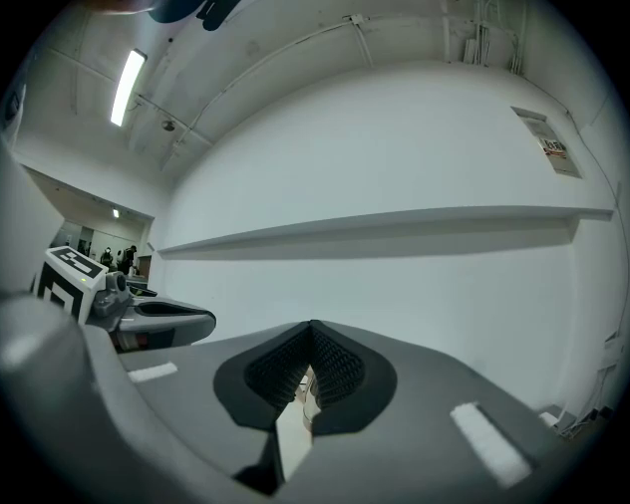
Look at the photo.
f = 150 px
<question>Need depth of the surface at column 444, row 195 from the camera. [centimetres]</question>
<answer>Its depth is about 42.7 centimetres.</answer>
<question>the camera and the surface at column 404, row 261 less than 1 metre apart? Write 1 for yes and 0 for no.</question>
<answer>1</answer>
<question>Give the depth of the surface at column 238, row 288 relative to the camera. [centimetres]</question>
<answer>It's 97.0 centimetres away.</answer>
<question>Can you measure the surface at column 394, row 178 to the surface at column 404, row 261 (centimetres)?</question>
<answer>I'd say 34.2 centimetres.</answer>
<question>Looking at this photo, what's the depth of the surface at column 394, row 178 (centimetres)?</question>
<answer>I'd estimate 51.9 centimetres.</answer>
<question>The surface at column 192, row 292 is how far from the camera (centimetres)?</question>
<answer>Somewhere near 128.6 centimetres.</answer>
